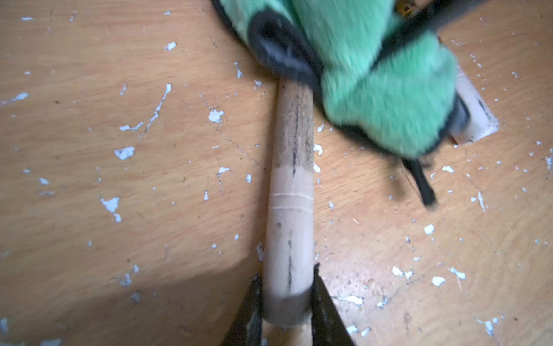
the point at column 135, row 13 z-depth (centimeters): 12
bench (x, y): column 89, row 89
